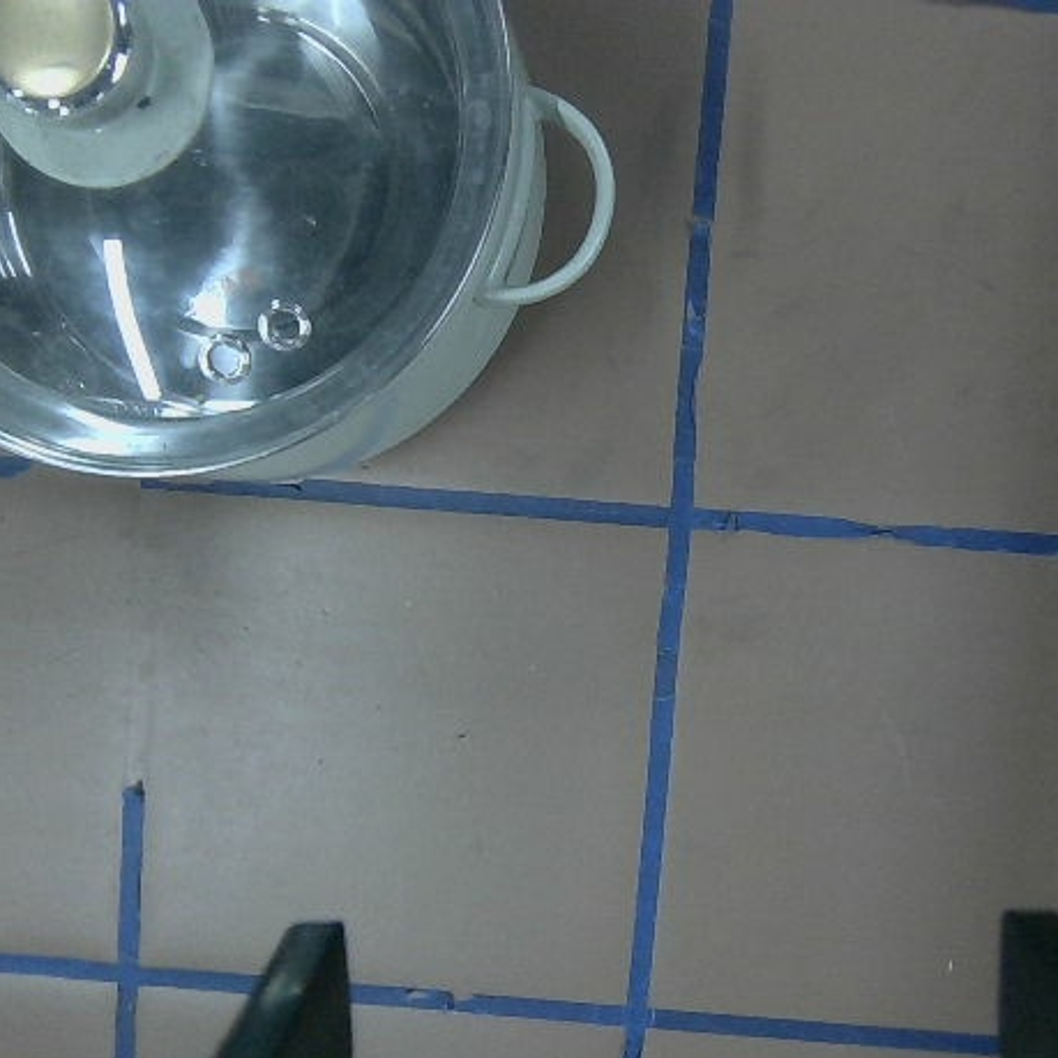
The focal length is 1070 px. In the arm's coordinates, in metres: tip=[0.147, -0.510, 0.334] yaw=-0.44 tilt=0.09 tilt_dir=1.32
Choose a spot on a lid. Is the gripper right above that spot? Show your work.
Lid: pixel (155, 231)
Spot straight below the gripper: (629, 663)
Error right in the picture ≈ -0.181 m
Error up in the picture ≈ 0.181 m
Picture right, in the arm's axes = (cos(yaw), sin(yaw)) = (cos(-0.44), sin(-0.44)) = (0.905, -0.426)
Picture up, in the arm's axes = (-sin(yaw), cos(yaw)) = (0.426, 0.905)
Move = error right · picture right + error up · picture up = -0.181 · (0.905, -0.426) + 0.181 · (0.426, 0.905) = (-0.087, 0.241) m
New position = tip + move = (0.147, -0.510) + (-0.087, 0.241) = (0.060, -0.269) m
Distance to move = √((-0.087)² + 0.241²) = 0.256 m
Lined up (within 0.02 m)? 0.256 ≥ 0.02, so no
